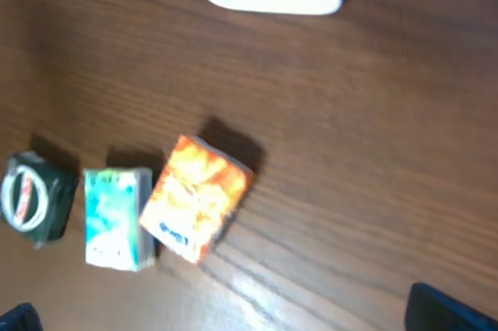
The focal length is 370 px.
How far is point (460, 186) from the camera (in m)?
0.21
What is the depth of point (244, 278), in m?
0.27
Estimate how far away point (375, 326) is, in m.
0.24
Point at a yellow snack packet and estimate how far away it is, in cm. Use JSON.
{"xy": [205, 179], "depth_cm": 24.4}
